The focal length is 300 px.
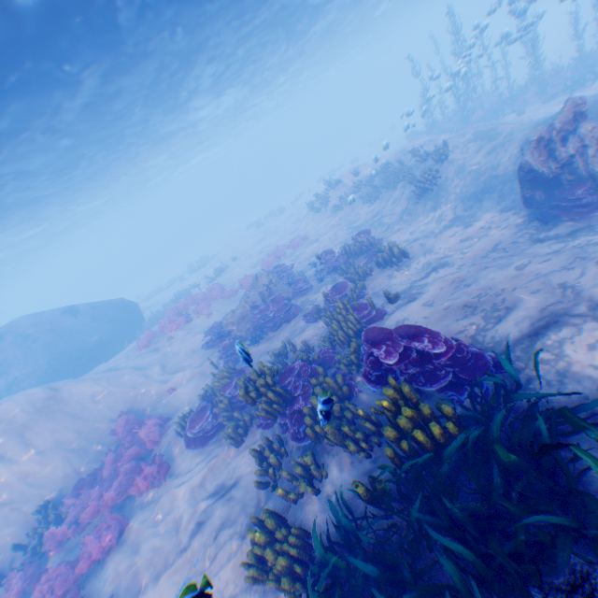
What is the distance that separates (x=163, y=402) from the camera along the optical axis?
1323cm

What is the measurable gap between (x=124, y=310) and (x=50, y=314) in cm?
459

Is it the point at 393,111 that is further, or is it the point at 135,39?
the point at 393,111

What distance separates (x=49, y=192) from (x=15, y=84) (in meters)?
15.1

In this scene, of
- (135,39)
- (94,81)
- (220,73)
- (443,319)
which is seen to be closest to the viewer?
(443,319)

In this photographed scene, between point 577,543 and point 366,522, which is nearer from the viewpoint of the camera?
point 577,543

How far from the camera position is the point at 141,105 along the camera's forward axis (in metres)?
18.7

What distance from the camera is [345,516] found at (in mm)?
4625

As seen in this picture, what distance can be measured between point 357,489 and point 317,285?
10981 millimetres

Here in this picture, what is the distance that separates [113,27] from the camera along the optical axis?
36.6ft

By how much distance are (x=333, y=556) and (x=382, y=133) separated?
6027cm

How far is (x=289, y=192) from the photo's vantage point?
54375 mm

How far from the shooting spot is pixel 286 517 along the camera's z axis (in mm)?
6000

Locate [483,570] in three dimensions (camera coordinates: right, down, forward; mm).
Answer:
(1879, 2764, 3045)

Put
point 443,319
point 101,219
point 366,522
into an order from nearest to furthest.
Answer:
point 366,522, point 443,319, point 101,219

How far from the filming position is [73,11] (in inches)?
373

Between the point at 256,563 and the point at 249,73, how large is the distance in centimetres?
3184

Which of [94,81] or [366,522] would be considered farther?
[94,81]

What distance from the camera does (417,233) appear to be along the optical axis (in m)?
13.8

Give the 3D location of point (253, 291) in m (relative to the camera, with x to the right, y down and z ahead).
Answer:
(-2.23, -0.34, 14.70)

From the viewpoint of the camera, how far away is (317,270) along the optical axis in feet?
51.9

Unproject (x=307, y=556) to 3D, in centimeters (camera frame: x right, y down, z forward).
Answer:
(15, 428, 497)

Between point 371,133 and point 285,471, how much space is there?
70.8 meters
